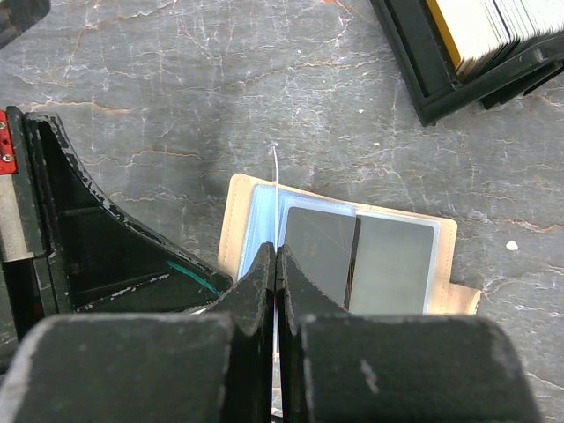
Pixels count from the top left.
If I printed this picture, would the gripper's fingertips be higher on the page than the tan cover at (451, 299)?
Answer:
Yes.
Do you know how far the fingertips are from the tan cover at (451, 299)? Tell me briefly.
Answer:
Straight-line range from the fingertips to the tan cover at (451, 299): 5.8 inches.
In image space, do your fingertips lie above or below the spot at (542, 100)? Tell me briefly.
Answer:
The fingertips appear below the spot at (542, 100) in the shot.
